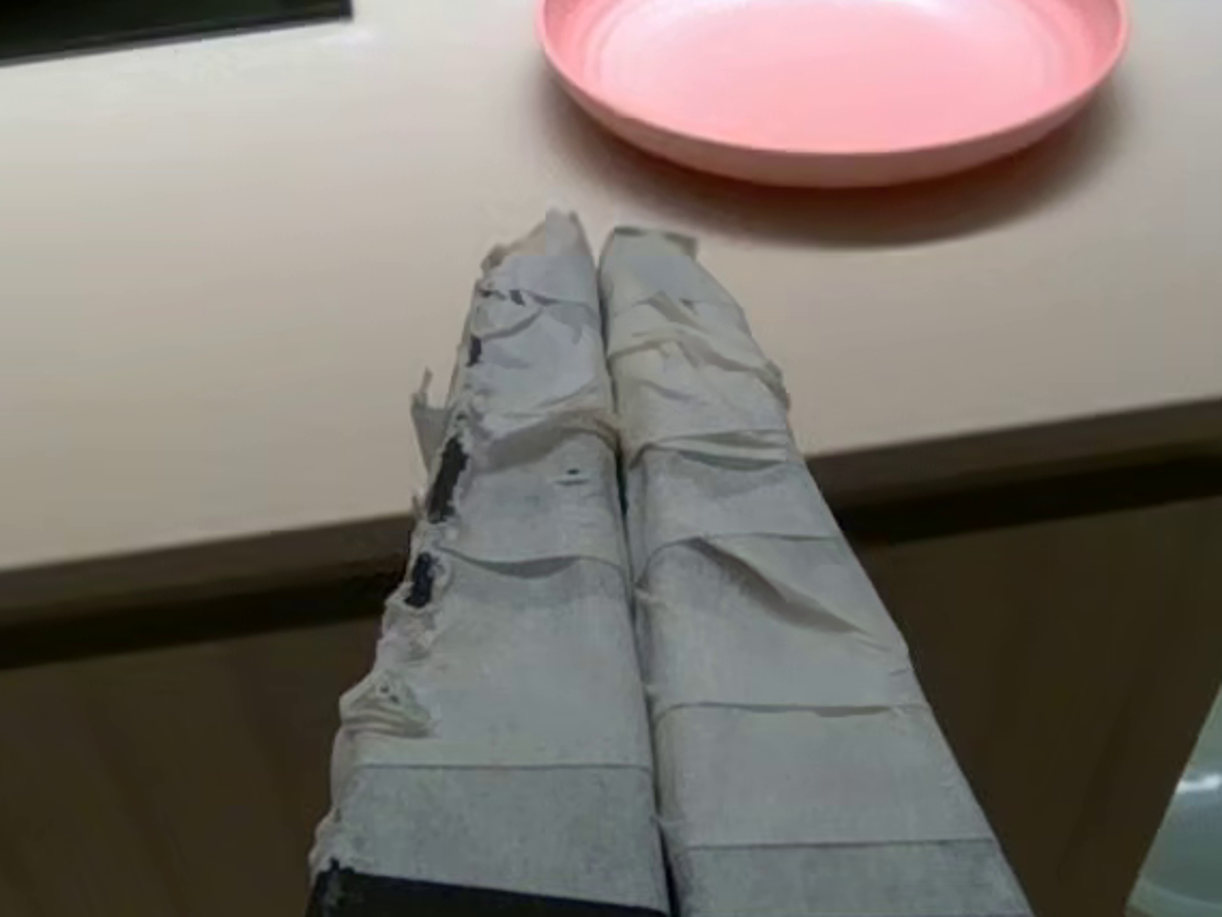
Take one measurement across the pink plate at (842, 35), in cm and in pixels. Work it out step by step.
True size ≈ 19.2 cm
Edge pixels: (542, 35), (1126, 35)
Size in pixels = 1126 - 542 = 584 px
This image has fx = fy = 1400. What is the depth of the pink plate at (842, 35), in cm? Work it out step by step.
Depth = focal length * true size / size in pixels = 1400 * 19.2 / 584 = 46.0 cm
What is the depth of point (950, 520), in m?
0.376
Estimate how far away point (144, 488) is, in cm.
36.8
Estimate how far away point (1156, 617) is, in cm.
41.0
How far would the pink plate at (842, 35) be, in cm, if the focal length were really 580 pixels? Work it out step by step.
Depth = focal length * true size / size in pixels = 580 * 19.2 / 584 = 19.1 cm
